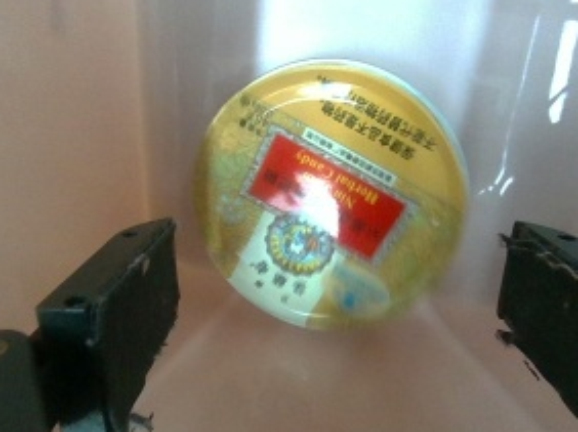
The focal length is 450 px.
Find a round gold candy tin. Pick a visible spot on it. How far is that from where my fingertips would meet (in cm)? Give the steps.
Where the fingertips would meet: pixel (329, 252), depth ≈ 11.2 cm
Round gold candy tin: pixel (333, 177), depth ≈ 11.0 cm
Forward = object depth - fingertip depth = 11.0 - 11.2 = -0.2 cm
Right of the fingertips ≈ 0.1 cm
Down from the fingertips ≈ -1.9 cm
Straight-line distance = √(forward² + right² + down²) = √((-0.2)² + 0.1² + (-1.9)²) = 1.9 cm
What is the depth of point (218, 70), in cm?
12.6
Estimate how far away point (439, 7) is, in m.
0.113
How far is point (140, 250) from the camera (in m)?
0.082
